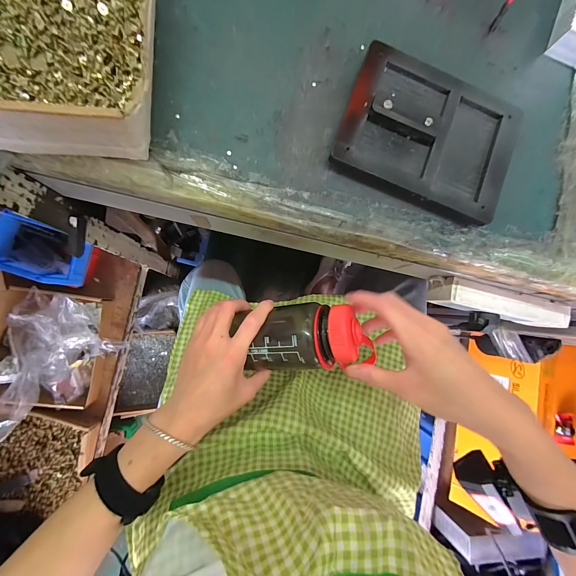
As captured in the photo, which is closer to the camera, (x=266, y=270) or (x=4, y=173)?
(x=4, y=173)

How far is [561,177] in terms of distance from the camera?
0.30 m

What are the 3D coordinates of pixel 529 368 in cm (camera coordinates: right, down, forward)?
(46.3, 15.4, 56.3)

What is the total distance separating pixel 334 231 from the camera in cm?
27.8

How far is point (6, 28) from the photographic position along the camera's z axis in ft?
0.78

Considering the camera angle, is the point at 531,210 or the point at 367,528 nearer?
the point at 367,528

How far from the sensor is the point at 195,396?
10.89 inches

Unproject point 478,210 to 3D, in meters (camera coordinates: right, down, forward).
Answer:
(0.173, -0.071, 0.268)

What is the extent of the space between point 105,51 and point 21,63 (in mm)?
72

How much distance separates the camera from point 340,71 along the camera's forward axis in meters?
0.28

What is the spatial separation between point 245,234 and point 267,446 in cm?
26.4

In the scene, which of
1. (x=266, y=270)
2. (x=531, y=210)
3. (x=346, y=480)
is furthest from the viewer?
(x=266, y=270)

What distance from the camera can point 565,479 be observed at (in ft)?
0.71

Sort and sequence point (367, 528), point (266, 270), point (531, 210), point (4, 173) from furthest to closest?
point (266, 270) → point (531, 210) → point (4, 173) → point (367, 528)

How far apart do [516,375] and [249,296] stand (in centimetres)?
74.1

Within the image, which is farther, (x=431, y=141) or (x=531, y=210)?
(x=531, y=210)

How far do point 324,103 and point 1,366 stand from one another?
691mm

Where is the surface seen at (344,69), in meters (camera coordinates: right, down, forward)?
(0.054, -0.208, 0.281)

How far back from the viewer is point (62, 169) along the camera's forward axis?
0.26m

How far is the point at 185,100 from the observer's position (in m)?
0.26

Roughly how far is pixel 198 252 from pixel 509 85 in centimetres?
79.0

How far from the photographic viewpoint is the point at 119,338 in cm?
63.2

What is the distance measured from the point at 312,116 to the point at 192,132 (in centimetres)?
11.0
